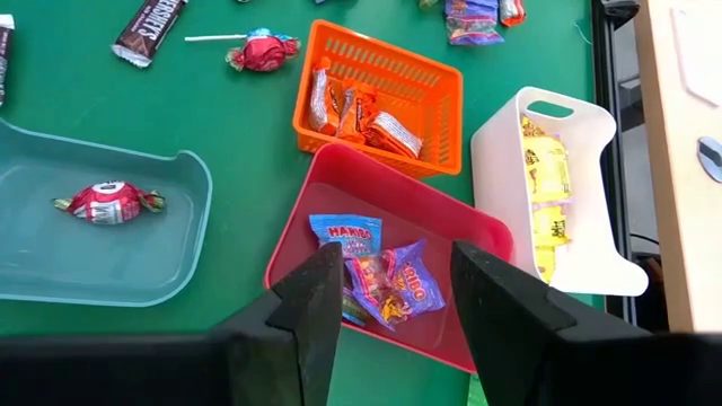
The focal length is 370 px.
Need the closer of point (438, 283) and point (623, 245) to the camera.
point (438, 283)
Need the closer of point (420, 25) and point (368, 118) to the camera.
point (368, 118)
Please tell me the depth of point (266, 121) as seen from the camera. Report lengths in mm. A rough figure will do. Say it as you would aloud.
three hundred thirty-six millimetres
What's the camera depth reading for point (433, 206), in mm? A rough figure will do. Say it as you would aloud.
three hundred twenty millimetres
Estimate the camera's range to point (234, 190). Report lengths in mm. A rough figure will do. Say it as you would aloud.
three hundred nine millimetres
How far is point (368, 118) located from point (234, 190), in mm? A rough figure will do. Say it as you would aloud.
one hundred forty millimetres
